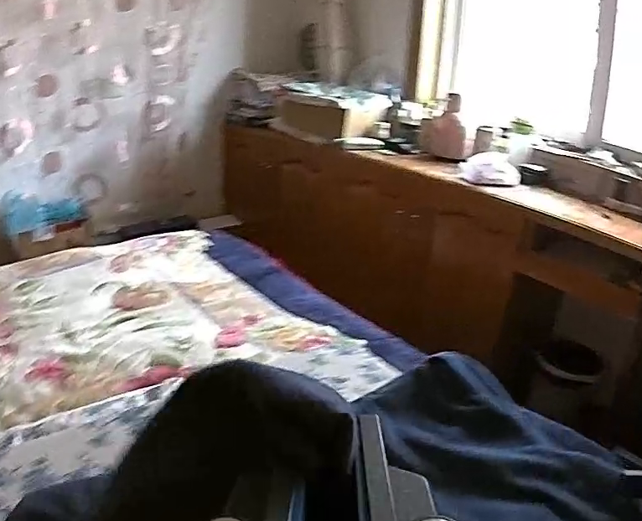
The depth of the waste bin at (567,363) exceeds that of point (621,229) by 0.37 meters.
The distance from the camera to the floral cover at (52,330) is 1.00 meters.
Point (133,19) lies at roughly 1.79 meters from the camera.
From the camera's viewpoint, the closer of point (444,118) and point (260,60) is point (444,118).
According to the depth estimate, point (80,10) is 1.65 meters from the camera.
